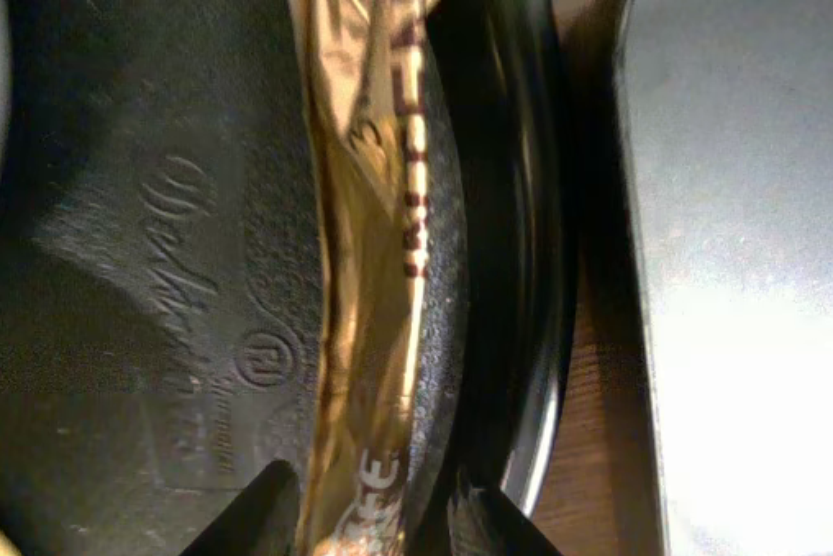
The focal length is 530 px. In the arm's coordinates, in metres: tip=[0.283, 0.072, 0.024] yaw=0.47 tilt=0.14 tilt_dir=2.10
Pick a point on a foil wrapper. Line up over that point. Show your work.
Foil wrapper: at (359, 35)
Going straight down, the gripper lands at: (369, 489)
Gap right in the picture ≈ -0.001 m
Gap up in the picture ≈ 0.075 m
Picture right, in the arm's axes = (cos(yaw), sin(yaw)) = (cos(0.47), sin(0.47)) = (0.892, 0.453)
Picture up, in the arm's axes = (-sin(yaw), cos(yaw)) = (-0.453, 0.892)
Move = gap right × picture right + gap up × picture up = -0.001 × (0.892, 0.453) + 0.075 × (-0.453, 0.892) = (-0.035, 0.066) m
Target = tip + move = (0.283, 0.072) + (-0.035, 0.066) = (0.248, 0.138) m
Length of the move = √((-0.035)² + 0.066²) = 0.075 m
Lined up to begin with (within 0.02 m)? 0.075 ≥ 0.02, so no
